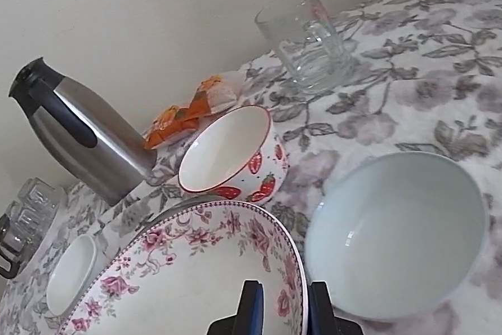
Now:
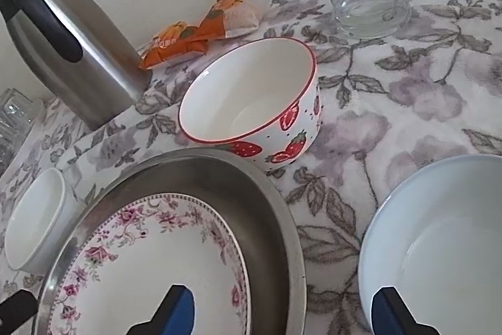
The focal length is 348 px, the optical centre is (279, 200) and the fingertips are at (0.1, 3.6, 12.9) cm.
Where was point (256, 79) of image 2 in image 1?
[235, 142]
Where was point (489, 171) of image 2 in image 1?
[402, 166]
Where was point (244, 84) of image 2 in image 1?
[227, 147]
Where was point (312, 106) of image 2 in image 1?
[274, 153]
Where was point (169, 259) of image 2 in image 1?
[202, 281]
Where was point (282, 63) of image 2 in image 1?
[250, 125]
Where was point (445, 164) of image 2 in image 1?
[362, 169]
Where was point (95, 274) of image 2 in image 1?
[111, 309]
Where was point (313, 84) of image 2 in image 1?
[271, 135]
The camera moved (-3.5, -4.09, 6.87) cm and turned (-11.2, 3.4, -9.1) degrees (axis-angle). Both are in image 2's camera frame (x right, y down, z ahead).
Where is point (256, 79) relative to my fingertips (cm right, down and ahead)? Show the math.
Match in image 1: (235, 142)
Lens distortion: small
Corrected for the turn = (235, 142) rotated by (11.2, -3.4, 9.1) degrees = (227, 60)
Parallax in x = 227 - 256 = -29 px
Pixels from centre = 227 - 279 = -52 px
Depth = (focal length * move right - pixels from centre * move ahead) / parallax = (348 * (-3.5) - (-52) * 6.87) / (-29) = (-1218 - (-357.24)) / (-29) = -860.76 / (-29) = 29.7 cm
Right of the camera ≈ -2.1 cm
Down from the camera ≈ -10.8 cm
Offset = (right, down, depth) - fingertips = (-2.1, -10.8, 29.7) - (0.1, 3.6, 12.9) = (-2.2, -14.4, 16.8) cm
Would closing now pinch that exact spot? no
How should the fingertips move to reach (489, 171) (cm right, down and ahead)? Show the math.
Match in image 1: (402, 166)
Lens distortion: too large to triangulate
Estimated depth ≈ 15.7 cm
Right of the camera ≈ 11.0 cm
Down from the camera ≈ -1.5 cm
Offset = (right, down, depth) - fingertips = (11.0, -1.5, 15.7) - (0.1, 3.6, 12.9) = (10.9, -5.1, 2.8) cm
Would closing now pinch that exact spot? no
